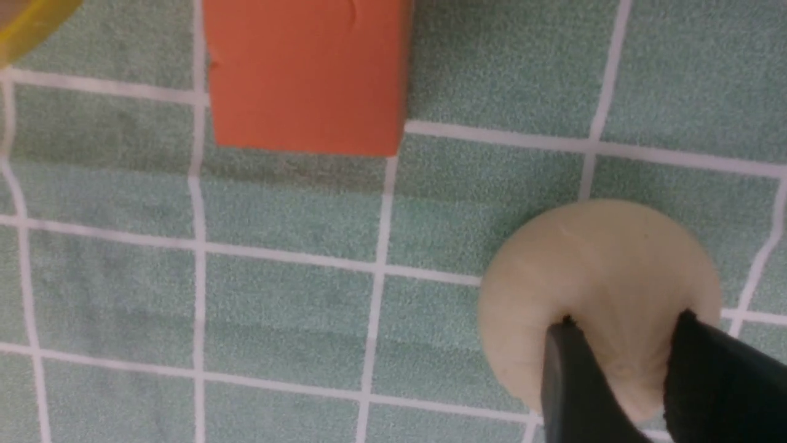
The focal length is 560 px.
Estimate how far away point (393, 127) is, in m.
0.105
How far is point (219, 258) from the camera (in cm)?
15.4
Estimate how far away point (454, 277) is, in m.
0.151
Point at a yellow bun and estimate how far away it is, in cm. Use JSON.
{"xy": [602, 263], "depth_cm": 12.0}
